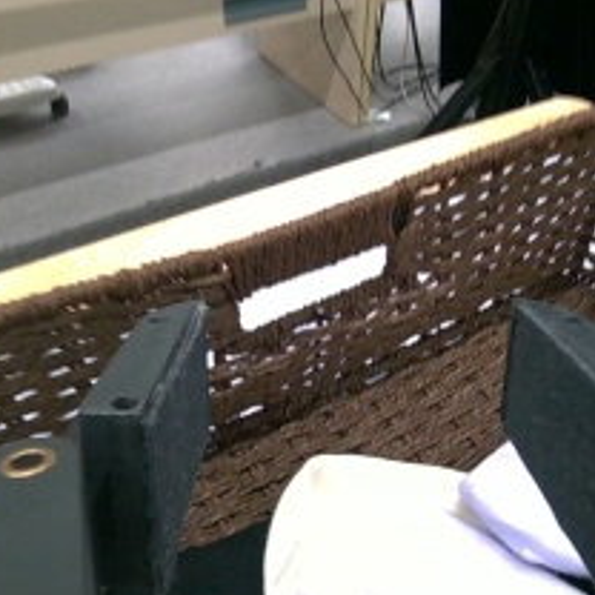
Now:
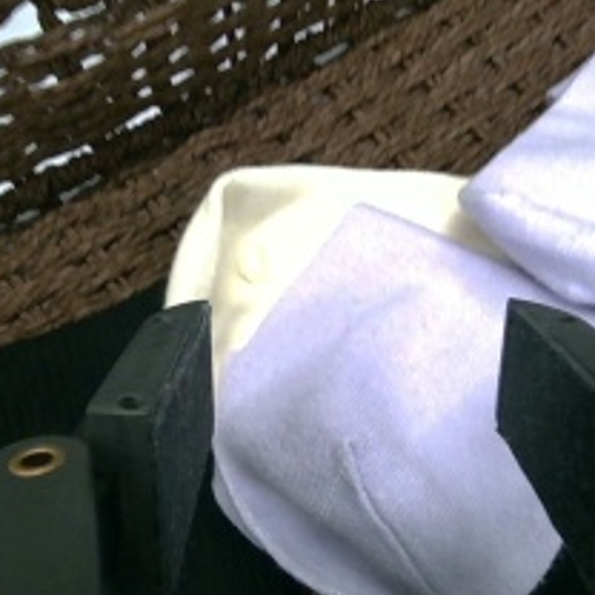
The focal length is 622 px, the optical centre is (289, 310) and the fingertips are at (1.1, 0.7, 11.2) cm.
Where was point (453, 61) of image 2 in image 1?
[458, 390]
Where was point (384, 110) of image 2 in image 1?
[411, 420]
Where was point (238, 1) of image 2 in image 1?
[324, 350]
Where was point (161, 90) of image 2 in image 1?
[267, 396]
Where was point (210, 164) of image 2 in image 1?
[294, 446]
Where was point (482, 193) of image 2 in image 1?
[472, 486]
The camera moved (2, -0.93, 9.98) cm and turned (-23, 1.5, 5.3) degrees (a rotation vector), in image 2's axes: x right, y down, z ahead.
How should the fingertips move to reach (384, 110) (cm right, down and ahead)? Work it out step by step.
Same point in image 1: (411, 420)
Lens distortion: small
Corrected for the turn = (411, 420) rotated by (23, -1.5, -5.3) degrees = (394, 156)
Parallax in y = 156 - 110 = 46 px
Pixels from centre = 156 - 310 = -154 px
Depth = (focal length * move down - pixels from centre * move ahead) / parallax = (622 * (-0.93) - (-154) * 9.98) / 46 = (-578.46 - (-1536.92)) / 46 = 958.46 / 46 = 20.8 cm
Right of the camera = (x - centre x) * depth / focal length = (384 - 289) * 20.8 / 622 = 3.2 cm
Down from the camera = (y - centre y) * depth / focal length = (110 - 310) * 20.8 / 622 = -6.7 cm
Offset = (right, down, depth) - fingertips = (3.2, -6.7, 20.8) - (1.1, 0.7, 11.2) = (2.1, -7.4, 9.6) cm
Is that point where the fingertips would close? no
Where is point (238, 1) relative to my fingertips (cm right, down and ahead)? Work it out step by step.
Same point in image 1: (324, 350)
Lens distortion: small
Corrected for the turn = (324, 350) rotated by (23, -1.5, -5.3) degrees = (301, 89)
Parallax in y = 89 - 1 = 88 px
Pixels from centre = 89 - 310 = -221 px
Depth = (focal length * move down - pixels from centre * move ahead) / parallax = (622 * (-0.93) - (-221) * 9.98) / 88 = (-578.46 - (-2205.58)) / 88 = 1627.12 / 88 = 18.5 cm
Right of the camera = (x - centre x) * depth / focal length = (238 - 289) * 18.5 / 622 = -1.5 cm
Down from the camera = (y - centre y) * depth / focal length = (1 - 310) * 18.5 / 622 = -9.2 cm
Offset = (right, down, depth) - fingertips = (-1.5, -9.2, 18.5) - (1.1, 0.7, 11.2) = (-2.6, -9.9, 7.3) cm
Is that point where the fingertips would close? no
